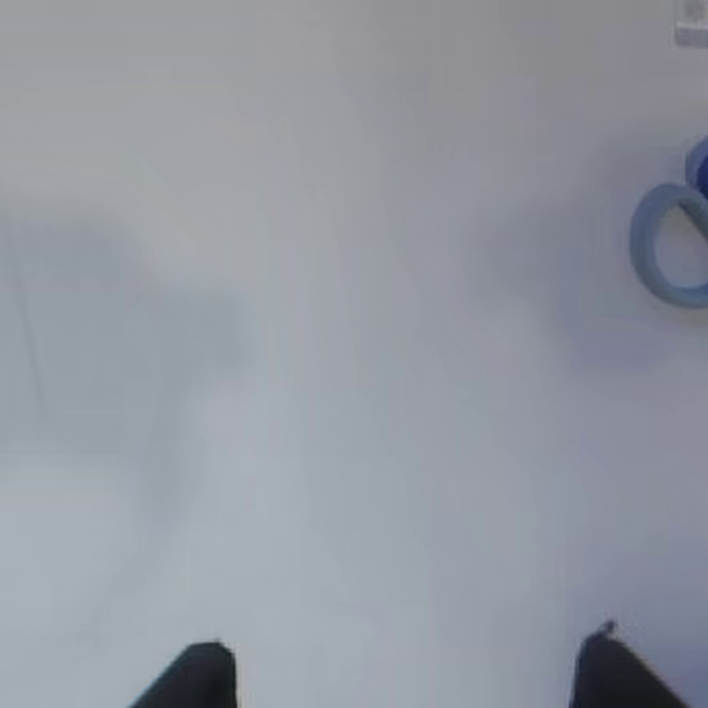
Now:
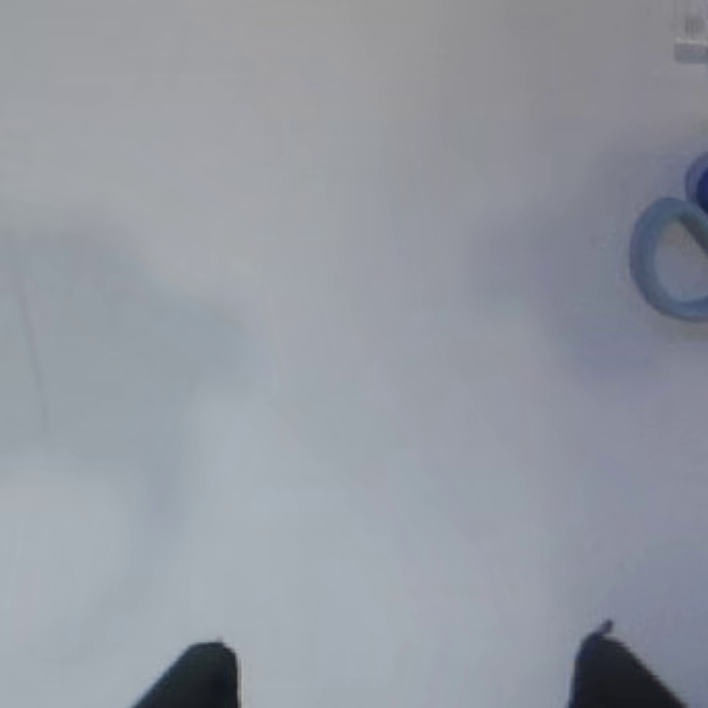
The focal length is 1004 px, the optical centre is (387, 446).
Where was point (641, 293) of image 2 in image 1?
[641, 280]
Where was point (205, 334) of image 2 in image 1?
[203, 321]
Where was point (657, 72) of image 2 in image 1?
[658, 57]
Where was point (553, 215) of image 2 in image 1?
[553, 202]
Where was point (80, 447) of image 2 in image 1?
[78, 435]
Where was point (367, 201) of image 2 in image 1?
[366, 187]
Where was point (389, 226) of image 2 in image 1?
[388, 212]
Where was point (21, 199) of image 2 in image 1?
[17, 185]
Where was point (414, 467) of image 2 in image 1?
[413, 455]
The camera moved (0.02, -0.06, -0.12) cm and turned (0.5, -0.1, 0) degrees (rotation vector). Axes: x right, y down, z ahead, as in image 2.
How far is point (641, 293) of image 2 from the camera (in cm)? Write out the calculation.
Match in image 1: (641, 280)
Lens distortion: small
Without the rotation = (641, 280) rotated by (-0.5, 0.1, 0) degrees = (643, 289)
Shift in y = 289 − 293 = -4 px, too small to triangulate
Depth ≈ 28.9 cm
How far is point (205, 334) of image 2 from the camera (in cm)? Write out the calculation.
Match in image 1: (203, 321)
Lens distortion: small
Without the rotation = (203, 321) rotated by (-0.5, 0.1, 0) degrees = (205, 330)
Shift in y = 330 − 334 = -4 px, too small to triangulate
Depth ≈ 27.3 cm
